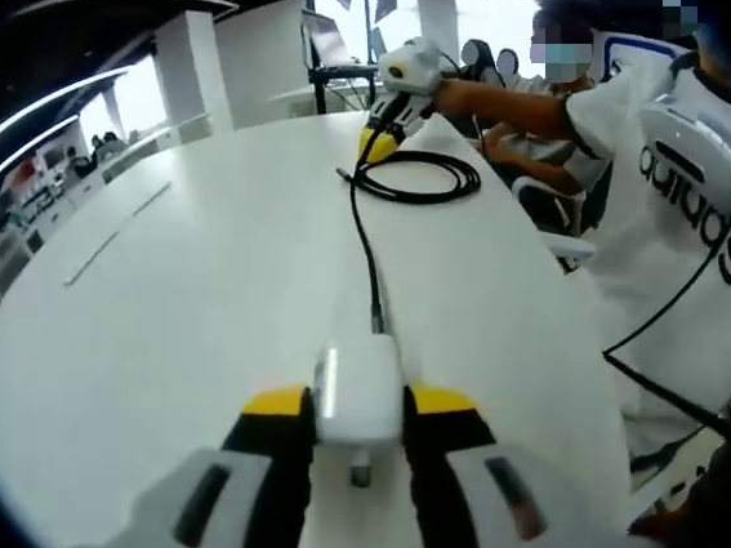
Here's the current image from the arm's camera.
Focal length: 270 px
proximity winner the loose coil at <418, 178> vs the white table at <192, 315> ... the white table
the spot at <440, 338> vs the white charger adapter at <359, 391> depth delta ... 58 mm
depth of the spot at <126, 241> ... 279 mm
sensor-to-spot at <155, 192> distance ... 411 mm
